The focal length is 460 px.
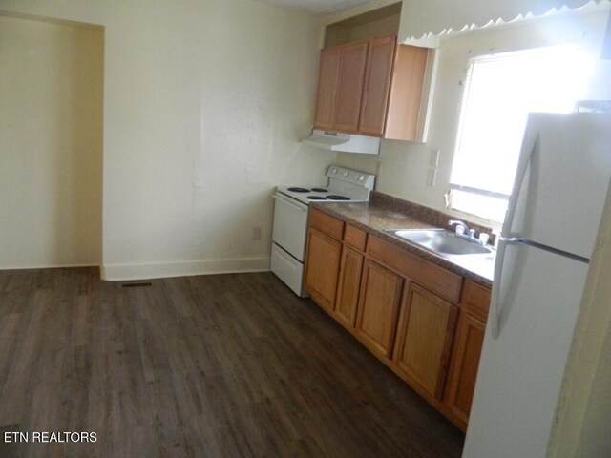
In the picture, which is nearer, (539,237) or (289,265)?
(539,237)

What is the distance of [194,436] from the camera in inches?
85.6

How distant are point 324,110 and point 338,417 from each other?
2.84 meters

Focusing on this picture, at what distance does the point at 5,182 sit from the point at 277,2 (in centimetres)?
284

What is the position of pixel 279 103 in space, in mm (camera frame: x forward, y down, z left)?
(4371, -1202, 251)

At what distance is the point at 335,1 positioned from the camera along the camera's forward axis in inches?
150

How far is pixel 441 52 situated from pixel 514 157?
1.06 meters

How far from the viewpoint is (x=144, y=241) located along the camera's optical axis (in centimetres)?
411

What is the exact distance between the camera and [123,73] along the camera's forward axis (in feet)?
12.3

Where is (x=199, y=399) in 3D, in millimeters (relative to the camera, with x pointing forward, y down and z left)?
(2463, 920, 574)

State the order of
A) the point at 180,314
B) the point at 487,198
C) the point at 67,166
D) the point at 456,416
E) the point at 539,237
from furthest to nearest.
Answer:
1. the point at 67,166
2. the point at 180,314
3. the point at 487,198
4. the point at 456,416
5. the point at 539,237

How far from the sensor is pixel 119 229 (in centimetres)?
399

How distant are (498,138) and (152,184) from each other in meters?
2.82

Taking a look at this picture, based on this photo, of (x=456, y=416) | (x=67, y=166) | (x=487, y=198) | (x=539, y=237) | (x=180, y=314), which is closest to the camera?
(x=539, y=237)

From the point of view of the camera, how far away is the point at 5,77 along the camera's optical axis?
12.3ft

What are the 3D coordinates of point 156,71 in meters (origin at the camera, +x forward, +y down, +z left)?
(3.84, -1.33, 1.26)

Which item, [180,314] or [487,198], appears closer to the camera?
[487,198]

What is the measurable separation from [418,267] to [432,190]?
3.23ft

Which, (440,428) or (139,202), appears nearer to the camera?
(440,428)

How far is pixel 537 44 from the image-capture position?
2.52m

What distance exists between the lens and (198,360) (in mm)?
2855

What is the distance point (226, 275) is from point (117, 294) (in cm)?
104

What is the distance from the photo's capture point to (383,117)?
3418 mm
